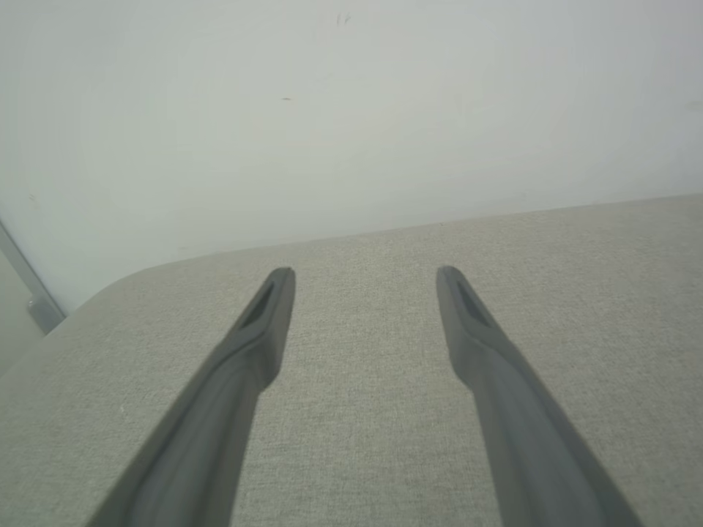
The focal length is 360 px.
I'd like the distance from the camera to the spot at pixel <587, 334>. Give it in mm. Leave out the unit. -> 233
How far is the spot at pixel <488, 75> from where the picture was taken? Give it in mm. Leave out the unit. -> 510
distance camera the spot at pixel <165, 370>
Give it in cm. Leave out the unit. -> 29.7
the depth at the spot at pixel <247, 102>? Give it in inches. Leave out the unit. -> 22.3
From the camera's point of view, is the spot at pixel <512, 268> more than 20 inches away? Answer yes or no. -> no
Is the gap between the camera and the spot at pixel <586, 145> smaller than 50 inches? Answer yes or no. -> yes
